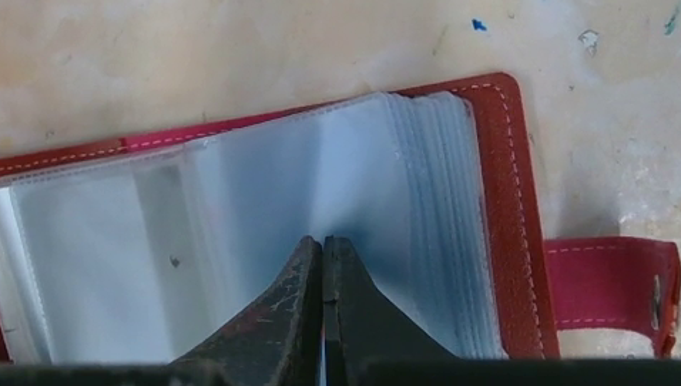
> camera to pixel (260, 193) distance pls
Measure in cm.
15.5
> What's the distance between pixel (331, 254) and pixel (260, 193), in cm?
3.3
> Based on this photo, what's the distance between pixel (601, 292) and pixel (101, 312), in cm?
12.9
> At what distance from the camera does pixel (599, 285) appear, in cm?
14.4
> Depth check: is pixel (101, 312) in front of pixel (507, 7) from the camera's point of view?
No.
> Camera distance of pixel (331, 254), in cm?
13.1
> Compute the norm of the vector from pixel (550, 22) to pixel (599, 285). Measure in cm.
6.3
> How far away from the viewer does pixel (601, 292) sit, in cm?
14.4
